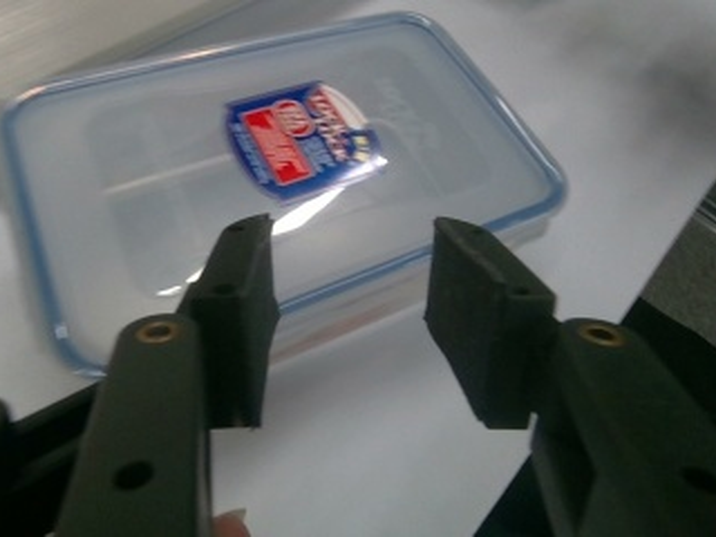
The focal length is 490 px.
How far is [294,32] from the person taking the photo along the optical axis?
0.208 meters

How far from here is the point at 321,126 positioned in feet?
0.611

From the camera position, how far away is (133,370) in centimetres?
6.6

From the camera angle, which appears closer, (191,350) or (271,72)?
(191,350)

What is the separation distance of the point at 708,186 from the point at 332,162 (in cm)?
27.0

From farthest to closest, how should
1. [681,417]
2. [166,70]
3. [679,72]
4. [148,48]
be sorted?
[679,72]
[148,48]
[166,70]
[681,417]

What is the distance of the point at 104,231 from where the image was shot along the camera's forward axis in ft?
0.500

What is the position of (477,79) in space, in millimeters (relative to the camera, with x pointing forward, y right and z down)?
(219, 52, -84)

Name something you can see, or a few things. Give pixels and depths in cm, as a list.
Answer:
- box (271, 191): 16.9 cm

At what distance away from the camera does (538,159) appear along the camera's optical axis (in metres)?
0.203

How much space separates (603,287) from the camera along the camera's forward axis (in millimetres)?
266

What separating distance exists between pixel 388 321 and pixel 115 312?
12.5 centimetres

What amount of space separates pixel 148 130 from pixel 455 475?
0.182 meters

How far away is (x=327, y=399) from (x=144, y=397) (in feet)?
0.500

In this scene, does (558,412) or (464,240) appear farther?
(464,240)

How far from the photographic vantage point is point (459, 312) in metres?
0.099

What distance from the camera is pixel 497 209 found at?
0.188 m

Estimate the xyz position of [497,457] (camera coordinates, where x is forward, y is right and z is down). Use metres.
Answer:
(0.211, 0.059, 0.080)
